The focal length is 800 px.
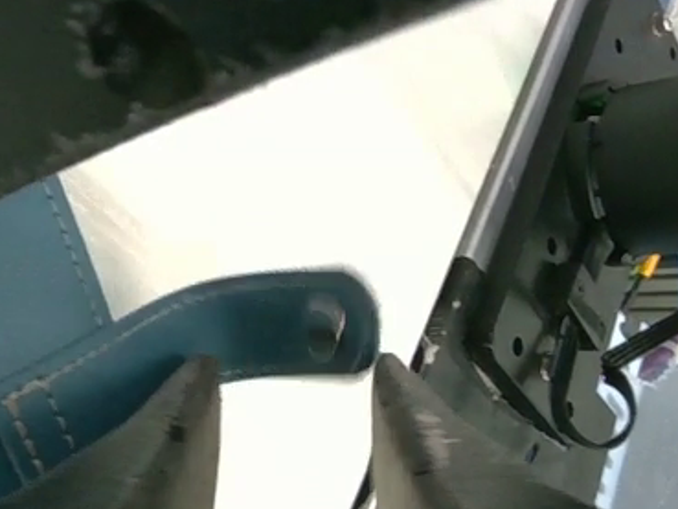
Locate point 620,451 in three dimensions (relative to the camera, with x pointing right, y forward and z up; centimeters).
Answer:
(11.0, 31.4, -7.7)

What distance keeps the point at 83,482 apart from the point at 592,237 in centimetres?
22.7

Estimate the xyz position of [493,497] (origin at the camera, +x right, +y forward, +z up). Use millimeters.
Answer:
(17, 88, -27)

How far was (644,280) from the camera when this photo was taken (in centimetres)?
32.3

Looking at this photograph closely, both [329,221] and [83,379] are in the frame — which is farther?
[329,221]

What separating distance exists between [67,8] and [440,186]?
0.204 meters

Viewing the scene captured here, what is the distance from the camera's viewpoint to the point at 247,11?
0.127 feet

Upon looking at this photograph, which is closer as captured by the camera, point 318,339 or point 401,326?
point 318,339

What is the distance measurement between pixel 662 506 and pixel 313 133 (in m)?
0.242

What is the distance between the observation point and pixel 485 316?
24.4 cm

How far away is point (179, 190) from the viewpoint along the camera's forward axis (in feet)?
0.564

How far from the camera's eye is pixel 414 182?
234mm

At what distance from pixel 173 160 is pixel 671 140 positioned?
0.554 ft

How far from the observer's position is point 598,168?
0.909 ft

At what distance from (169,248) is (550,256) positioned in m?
0.144

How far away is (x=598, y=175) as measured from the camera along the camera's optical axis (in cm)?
27.7

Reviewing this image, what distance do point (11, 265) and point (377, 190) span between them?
11.8 centimetres

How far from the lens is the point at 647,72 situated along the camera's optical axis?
0.335 m

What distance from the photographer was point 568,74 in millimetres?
292

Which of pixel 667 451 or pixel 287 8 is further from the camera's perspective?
pixel 667 451

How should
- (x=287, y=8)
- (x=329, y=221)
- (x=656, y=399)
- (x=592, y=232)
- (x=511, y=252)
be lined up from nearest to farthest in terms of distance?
(x=287, y=8) → (x=329, y=221) → (x=511, y=252) → (x=592, y=232) → (x=656, y=399)

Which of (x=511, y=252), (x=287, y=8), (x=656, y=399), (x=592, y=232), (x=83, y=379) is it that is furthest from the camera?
(x=656, y=399)

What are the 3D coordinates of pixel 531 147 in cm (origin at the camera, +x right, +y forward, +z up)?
(6.6, 27.7, 3.6)
